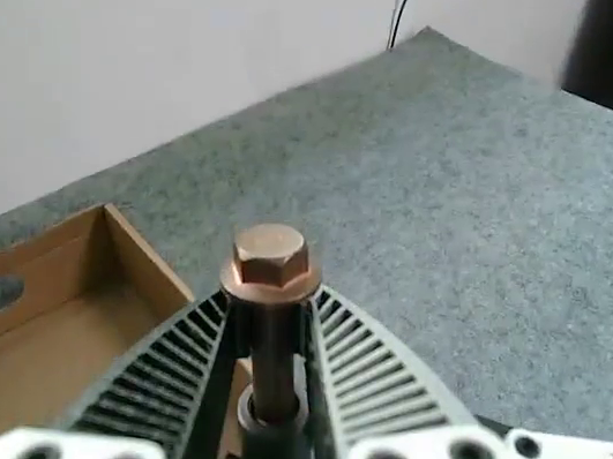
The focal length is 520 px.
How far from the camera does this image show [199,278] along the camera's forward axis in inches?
15.14

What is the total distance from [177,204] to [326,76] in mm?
275

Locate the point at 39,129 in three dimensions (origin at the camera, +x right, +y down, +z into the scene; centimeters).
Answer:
(-21.5, -8.0, 41.0)

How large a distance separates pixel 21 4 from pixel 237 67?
0.211 m

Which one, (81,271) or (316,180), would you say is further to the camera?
(316,180)

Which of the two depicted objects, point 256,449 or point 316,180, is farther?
point 316,180

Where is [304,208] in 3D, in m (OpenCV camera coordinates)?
(-0.002, -0.018, 0.444)

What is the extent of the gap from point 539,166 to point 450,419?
46.0 cm

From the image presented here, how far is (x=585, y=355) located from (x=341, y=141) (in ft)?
0.931

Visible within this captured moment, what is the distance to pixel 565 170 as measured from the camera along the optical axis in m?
0.489

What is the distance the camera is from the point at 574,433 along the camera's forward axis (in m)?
0.305

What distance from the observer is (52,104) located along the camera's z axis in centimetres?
40.6

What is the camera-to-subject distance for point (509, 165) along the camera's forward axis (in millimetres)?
492

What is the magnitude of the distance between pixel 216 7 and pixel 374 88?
21.4 centimetres

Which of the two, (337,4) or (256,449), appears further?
(337,4)

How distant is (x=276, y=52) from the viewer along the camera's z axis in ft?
1.786

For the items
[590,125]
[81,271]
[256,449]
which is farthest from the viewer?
[590,125]

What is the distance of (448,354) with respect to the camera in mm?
340

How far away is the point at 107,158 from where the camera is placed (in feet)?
1.542

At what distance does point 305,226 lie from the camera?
427 millimetres

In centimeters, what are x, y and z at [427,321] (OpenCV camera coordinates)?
(8.2, 6.2, 35.9)

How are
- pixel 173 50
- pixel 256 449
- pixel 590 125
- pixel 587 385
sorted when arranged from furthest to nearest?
pixel 590 125 → pixel 173 50 → pixel 587 385 → pixel 256 449

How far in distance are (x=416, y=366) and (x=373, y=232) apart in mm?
330
